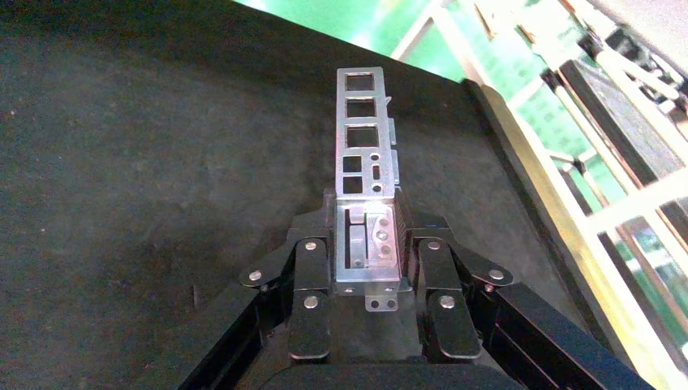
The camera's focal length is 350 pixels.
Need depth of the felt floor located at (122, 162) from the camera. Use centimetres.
Depth: 17.0 centimetres.
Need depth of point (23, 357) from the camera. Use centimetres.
12.3 centimetres, roughly.
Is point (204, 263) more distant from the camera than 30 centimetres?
No.
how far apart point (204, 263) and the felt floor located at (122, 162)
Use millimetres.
roughly 64 millimetres
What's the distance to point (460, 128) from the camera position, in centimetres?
Estimated at 34.5 centimetres.
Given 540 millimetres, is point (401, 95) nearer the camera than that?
Yes.
